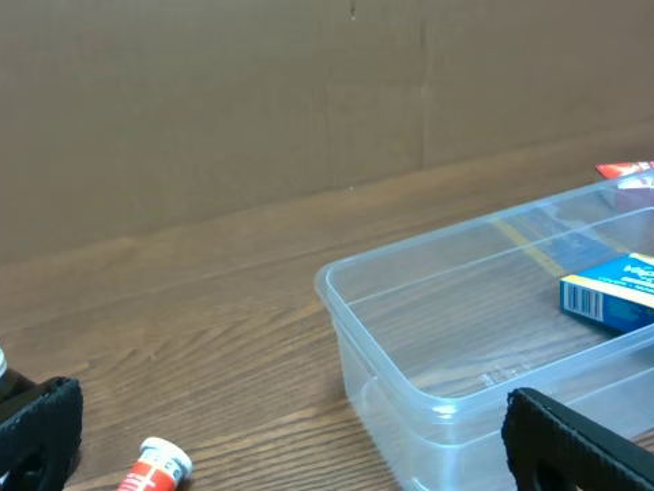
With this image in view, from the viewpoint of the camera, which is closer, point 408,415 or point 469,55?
point 408,415

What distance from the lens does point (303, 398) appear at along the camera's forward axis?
0.317 meters

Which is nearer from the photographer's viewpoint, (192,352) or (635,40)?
(192,352)

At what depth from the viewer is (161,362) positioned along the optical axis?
360mm

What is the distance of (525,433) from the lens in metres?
0.090

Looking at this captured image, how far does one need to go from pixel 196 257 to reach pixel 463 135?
1.428 feet

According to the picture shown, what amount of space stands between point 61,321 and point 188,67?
317 millimetres

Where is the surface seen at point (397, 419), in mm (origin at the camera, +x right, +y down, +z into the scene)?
(35, 88, 226)

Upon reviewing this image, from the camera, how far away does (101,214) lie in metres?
0.550

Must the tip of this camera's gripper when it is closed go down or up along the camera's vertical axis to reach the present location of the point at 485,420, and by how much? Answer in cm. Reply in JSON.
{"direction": "down", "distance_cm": 4.1}

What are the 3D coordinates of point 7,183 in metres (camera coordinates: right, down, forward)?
(-0.382, -0.074, 0.497)

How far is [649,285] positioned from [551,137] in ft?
1.524

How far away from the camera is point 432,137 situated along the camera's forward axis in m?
0.665

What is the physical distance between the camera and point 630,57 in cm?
72.2

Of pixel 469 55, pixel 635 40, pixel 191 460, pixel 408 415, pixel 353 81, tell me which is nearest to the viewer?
pixel 408 415

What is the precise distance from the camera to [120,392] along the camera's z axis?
1.096ft

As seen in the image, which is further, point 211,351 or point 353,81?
point 353,81

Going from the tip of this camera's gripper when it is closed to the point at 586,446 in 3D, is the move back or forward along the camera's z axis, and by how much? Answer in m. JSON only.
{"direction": "back", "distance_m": 0.022}

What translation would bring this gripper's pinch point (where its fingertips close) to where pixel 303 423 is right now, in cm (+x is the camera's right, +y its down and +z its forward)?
(-0.8, 8.6, 20.3)

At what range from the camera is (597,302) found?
1.133ft

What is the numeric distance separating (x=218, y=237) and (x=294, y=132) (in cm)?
17.4

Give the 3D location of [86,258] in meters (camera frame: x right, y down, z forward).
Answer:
(-0.304, 0.016, 0.535)

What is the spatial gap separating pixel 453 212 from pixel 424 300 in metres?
0.254

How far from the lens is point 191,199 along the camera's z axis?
581mm

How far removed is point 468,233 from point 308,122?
34.0cm

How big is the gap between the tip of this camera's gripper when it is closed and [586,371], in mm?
170

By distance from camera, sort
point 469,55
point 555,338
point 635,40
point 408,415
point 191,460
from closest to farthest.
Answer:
point 408,415
point 191,460
point 555,338
point 469,55
point 635,40
